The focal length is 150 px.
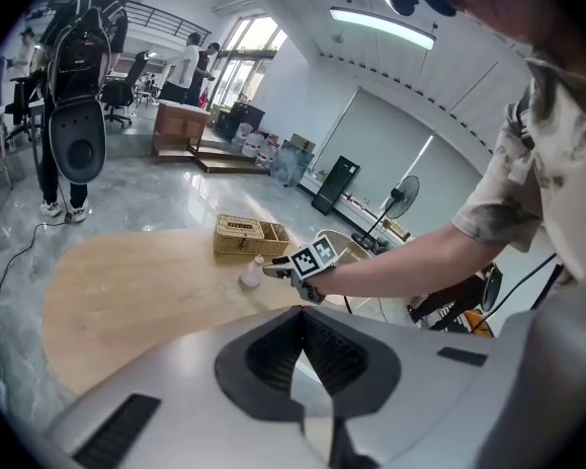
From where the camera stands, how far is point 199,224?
124.3cm

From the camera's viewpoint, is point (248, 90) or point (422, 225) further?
point (248, 90)

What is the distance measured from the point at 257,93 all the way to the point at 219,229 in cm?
460.2

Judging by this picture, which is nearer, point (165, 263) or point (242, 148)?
point (165, 263)

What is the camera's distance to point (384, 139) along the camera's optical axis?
2.437m

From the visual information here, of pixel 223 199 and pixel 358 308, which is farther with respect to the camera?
pixel 223 199

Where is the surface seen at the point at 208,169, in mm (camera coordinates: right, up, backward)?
(-1225, 928, -1965)

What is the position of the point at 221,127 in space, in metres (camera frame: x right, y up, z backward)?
(-1.900, 2.768, -3.277)

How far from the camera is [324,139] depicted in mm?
2911

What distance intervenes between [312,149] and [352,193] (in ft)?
4.280

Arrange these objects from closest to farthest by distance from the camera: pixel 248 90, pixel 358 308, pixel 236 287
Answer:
1. pixel 236 287
2. pixel 358 308
3. pixel 248 90

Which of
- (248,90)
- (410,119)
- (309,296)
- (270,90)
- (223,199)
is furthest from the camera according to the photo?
(248,90)

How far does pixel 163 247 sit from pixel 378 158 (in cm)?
344.0

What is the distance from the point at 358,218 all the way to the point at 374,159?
1265 millimetres

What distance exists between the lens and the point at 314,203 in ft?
9.394

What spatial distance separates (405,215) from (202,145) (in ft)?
13.373

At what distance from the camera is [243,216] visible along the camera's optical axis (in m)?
1.637

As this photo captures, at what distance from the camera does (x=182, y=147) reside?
1924mm

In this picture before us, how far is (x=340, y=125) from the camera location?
8.943 ft

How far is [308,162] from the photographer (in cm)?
304.1

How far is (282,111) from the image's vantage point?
305.1 centimetres

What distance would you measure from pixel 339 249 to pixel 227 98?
6.125 m

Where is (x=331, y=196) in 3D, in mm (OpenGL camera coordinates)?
(695, 698, -2657)
